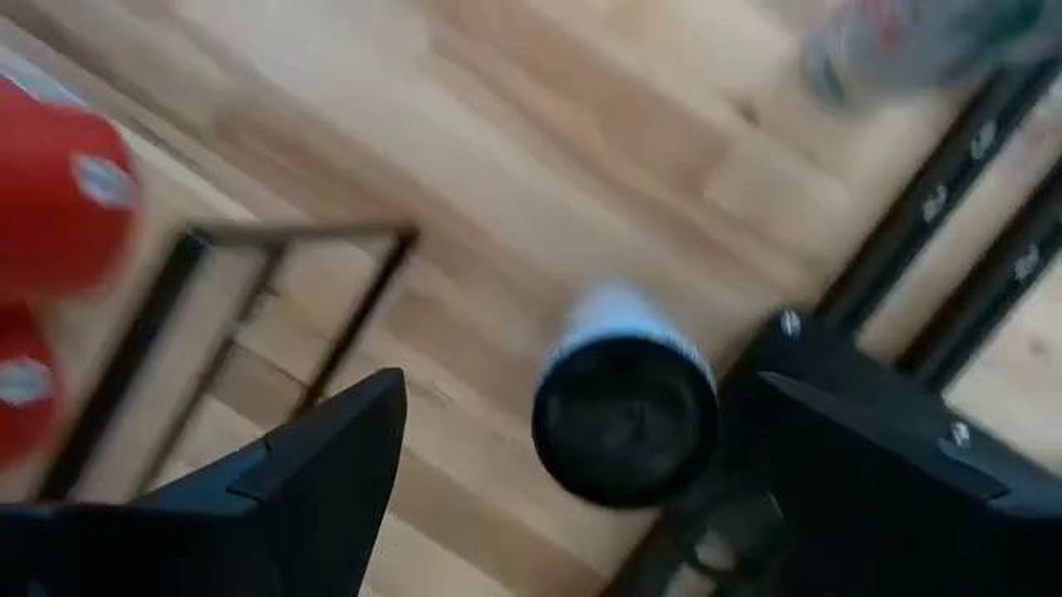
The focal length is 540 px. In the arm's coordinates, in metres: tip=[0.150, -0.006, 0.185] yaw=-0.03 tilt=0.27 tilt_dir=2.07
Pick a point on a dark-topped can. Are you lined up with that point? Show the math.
Dark-topped can: at (626, 413)
Spot straight below the gripper: (609, 285)
Error right in the image ≈ 0.008 m
Error up in the image ≈ -0.024 m
Image right, in the arm's axes = (cos(yaw), sin(yaw)) = (cos(-0.03), sin(-0.03)) = (1.000, -0.030)
Image up, in the arm's axes = (-sin(yaw), cos(yaw)) = (0.030, 1.000)
Move = error right × image right + error up × image up = 0.008 × (1.000, -0.030) + (-0.024) × (0.030, 1.000) = (0.007, -0.024) m
Goal = tip + move = (0.150, -0.006) + (0.007, -0.024) = (0.157, -0.030) m
Distance to move = √(0.007² + (-0.024)²) = 0.025 m
Lined up (within 0.02 m)? 0.025 ≥ 0.02, so no
